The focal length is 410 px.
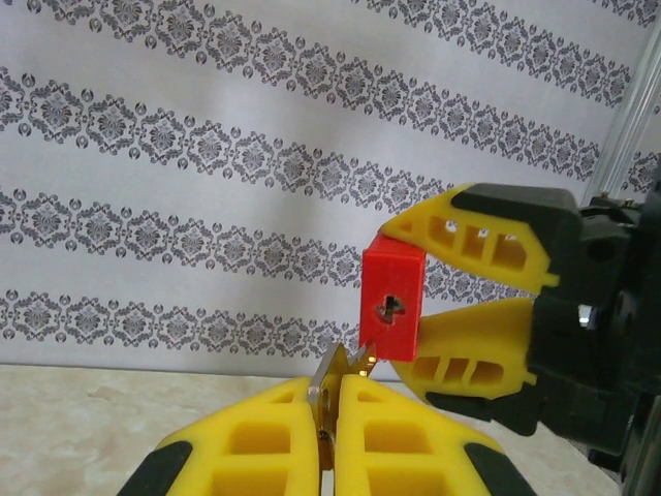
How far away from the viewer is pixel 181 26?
0.493 metres

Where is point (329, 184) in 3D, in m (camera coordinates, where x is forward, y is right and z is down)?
(0.611, 0.010, -0.100)

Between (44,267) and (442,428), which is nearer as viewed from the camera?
(442,428)

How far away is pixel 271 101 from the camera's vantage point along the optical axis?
0.550 metres

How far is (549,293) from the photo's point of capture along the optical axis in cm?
11.3

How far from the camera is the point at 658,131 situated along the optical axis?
690 mm

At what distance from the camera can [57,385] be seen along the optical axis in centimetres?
52.2

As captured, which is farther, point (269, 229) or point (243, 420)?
point (269, 229)

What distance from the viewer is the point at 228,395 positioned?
1.943 feet

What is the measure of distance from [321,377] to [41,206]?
55.3 cm

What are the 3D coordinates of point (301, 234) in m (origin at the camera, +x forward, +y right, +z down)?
(0.620, -0.034, -0.026)

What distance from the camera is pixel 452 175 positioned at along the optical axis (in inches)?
26.40

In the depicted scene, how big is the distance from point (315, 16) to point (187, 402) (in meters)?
0.550

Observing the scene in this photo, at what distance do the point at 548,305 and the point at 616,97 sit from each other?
798mm

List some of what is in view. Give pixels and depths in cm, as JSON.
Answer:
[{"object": "boxy red plastic padlock", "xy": [392, 308], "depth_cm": 14.1}]

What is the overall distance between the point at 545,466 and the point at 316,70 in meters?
0.677

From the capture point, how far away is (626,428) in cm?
10.5

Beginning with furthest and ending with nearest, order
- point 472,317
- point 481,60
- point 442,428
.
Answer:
point 481,60
point 472,317
point 442,428
